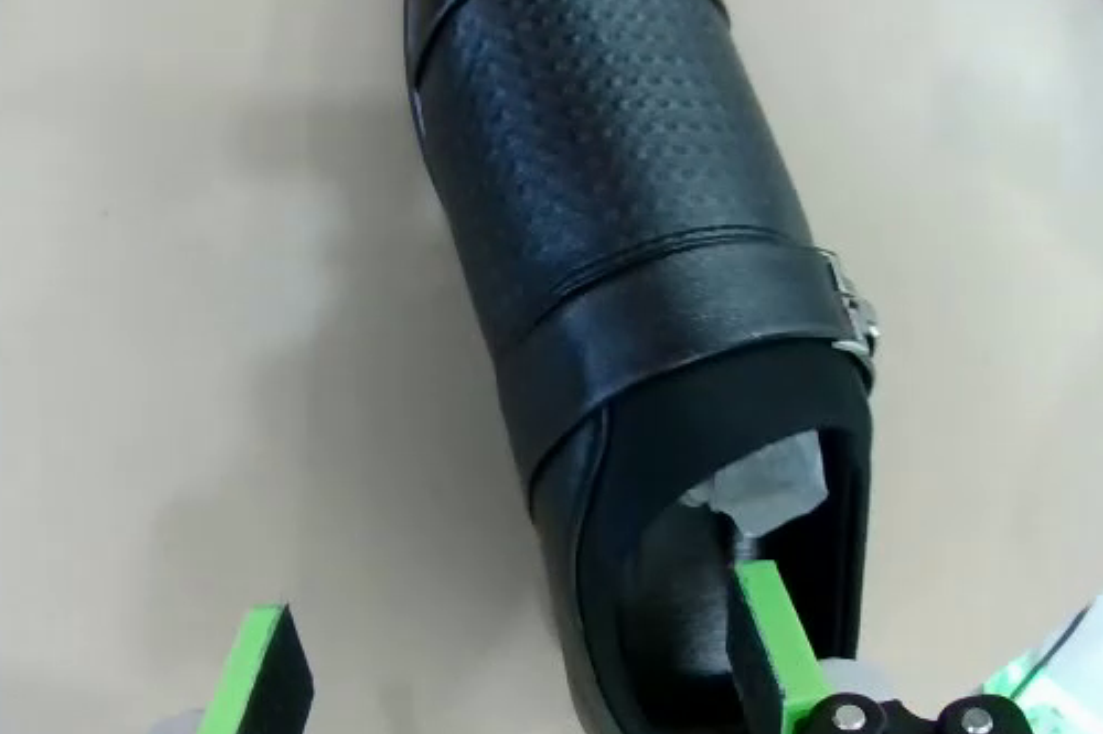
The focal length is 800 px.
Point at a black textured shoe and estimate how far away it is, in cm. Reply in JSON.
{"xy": [680, 344], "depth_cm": 13.9}
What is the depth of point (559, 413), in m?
0.149
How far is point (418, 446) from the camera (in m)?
0.222
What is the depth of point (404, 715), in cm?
23.7
